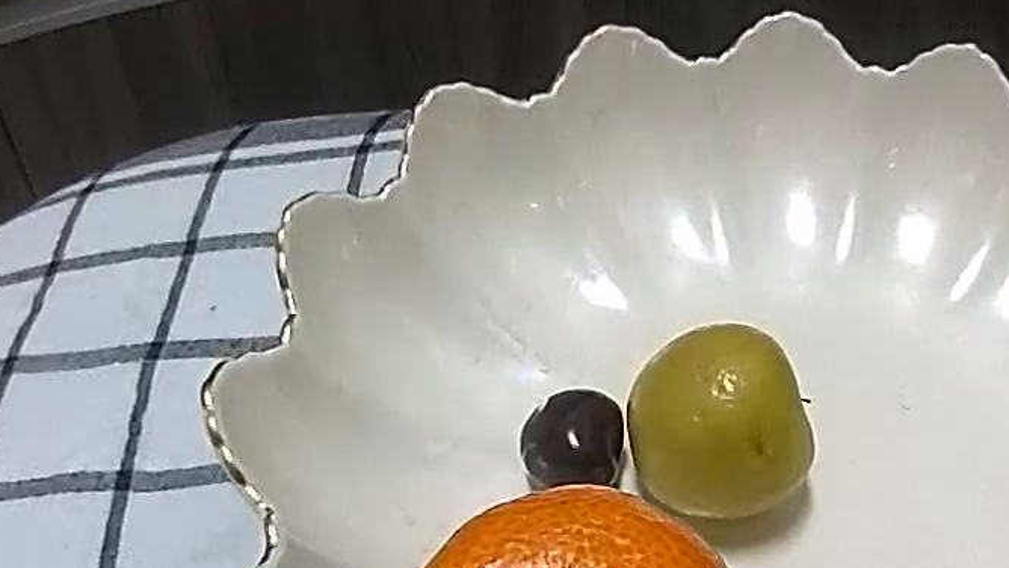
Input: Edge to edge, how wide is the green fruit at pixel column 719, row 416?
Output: 1.7 inches.
